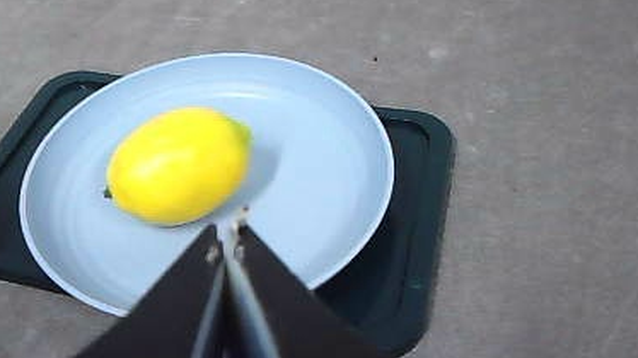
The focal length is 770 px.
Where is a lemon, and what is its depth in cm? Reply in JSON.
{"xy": [176, 167], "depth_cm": 38.0}
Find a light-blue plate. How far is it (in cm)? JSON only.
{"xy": [321, 174], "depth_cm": 42.5}
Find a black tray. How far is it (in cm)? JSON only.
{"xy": [381, 294], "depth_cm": 37.0}
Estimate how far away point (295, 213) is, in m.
0.41
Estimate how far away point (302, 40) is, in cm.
54.6
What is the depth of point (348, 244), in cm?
36.9
